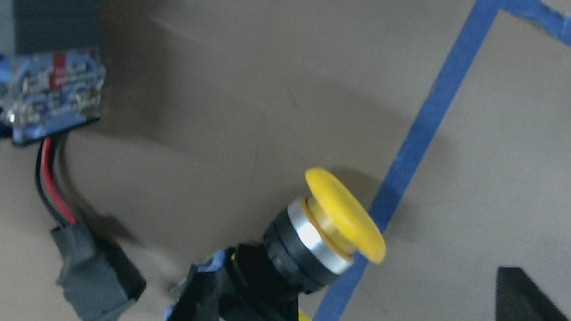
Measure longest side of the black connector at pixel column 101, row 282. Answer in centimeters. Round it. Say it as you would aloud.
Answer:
four centimetres
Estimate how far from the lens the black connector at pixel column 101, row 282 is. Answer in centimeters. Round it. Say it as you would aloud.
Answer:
fifteen centimetres
